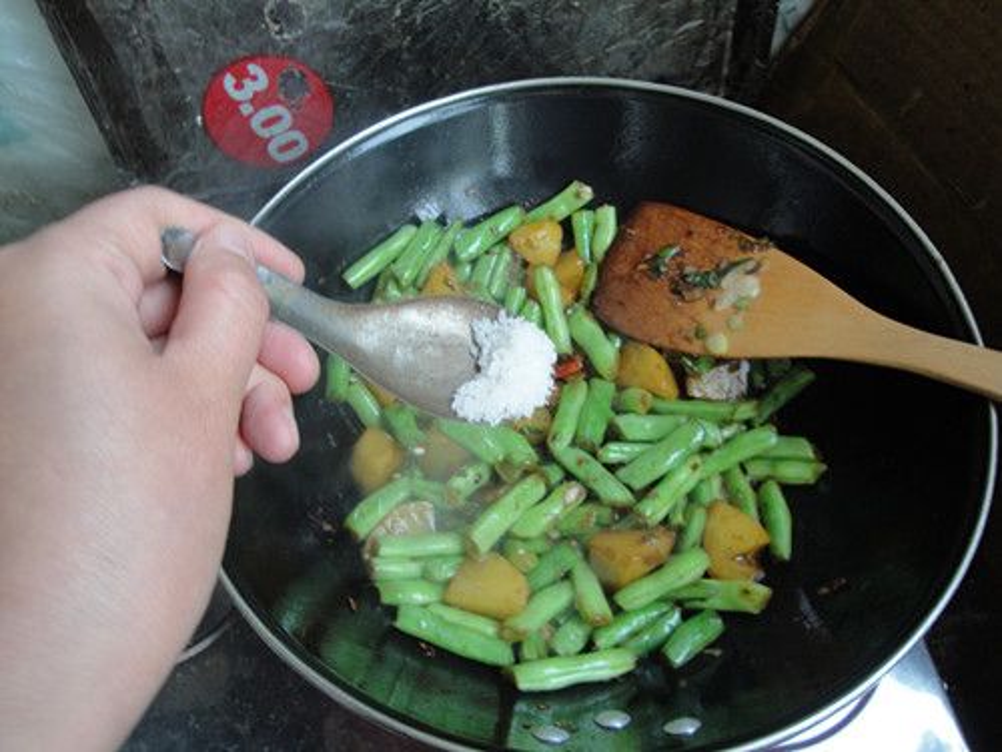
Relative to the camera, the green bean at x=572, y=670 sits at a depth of 448 millimeters.
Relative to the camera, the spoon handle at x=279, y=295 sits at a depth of 417 millimeters.
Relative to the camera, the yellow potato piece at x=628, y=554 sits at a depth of 472 millimeters.
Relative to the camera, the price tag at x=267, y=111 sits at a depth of 527 millimeters.
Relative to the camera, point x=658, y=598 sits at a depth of 470 millimeters.
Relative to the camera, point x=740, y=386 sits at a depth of 515 millimeters.
